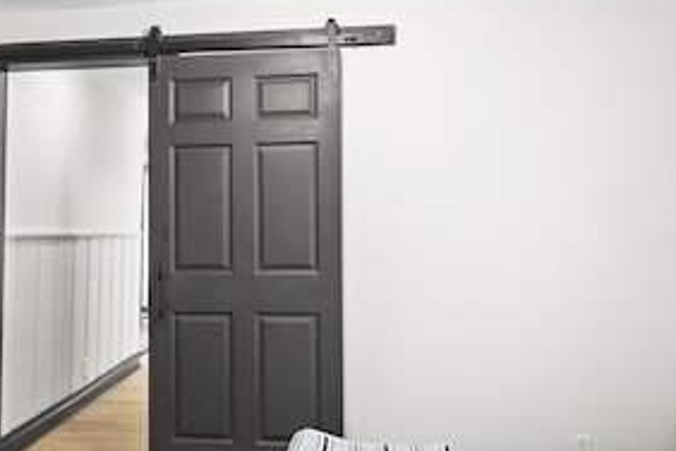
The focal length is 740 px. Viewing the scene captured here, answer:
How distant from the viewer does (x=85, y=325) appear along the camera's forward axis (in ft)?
18.1

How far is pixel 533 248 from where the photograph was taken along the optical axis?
3.86m

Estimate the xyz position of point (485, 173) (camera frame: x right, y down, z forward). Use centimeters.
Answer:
(72, -26, 386)

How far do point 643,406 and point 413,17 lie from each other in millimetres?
2218

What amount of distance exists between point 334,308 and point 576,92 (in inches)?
63.2

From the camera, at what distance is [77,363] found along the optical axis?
538 centimetres

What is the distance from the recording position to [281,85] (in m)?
3.81

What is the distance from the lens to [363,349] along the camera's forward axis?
3.85 metres

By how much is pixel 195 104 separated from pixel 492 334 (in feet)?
6.28

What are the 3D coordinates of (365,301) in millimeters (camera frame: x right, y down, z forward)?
(122, 386, 3855)

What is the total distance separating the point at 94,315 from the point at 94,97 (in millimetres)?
1769

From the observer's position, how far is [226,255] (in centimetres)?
380

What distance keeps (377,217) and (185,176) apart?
1017 millimetres

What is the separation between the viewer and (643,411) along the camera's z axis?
151 inches

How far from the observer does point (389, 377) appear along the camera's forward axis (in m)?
3.85

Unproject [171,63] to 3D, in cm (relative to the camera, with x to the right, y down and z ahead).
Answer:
(-89, -86, 381)

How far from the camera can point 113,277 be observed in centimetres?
629

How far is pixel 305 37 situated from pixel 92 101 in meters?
2.64
